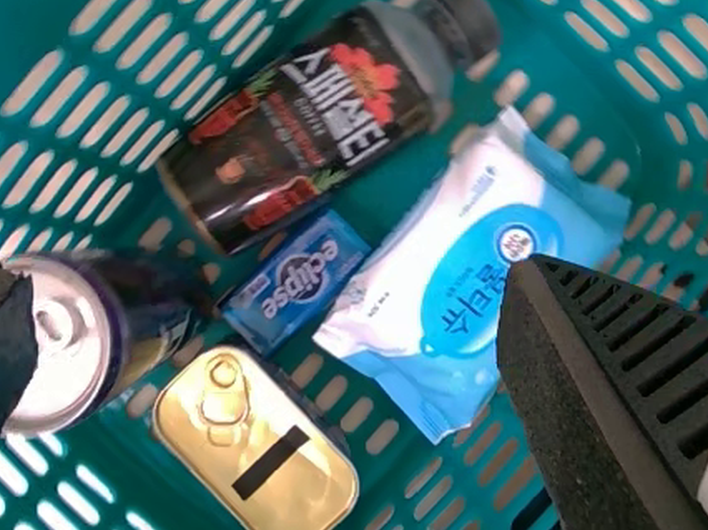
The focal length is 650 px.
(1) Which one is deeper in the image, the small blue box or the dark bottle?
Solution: the small blue box
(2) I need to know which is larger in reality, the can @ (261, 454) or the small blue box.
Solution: the can
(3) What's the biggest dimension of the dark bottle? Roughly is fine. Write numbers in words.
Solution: sixteen centimetres
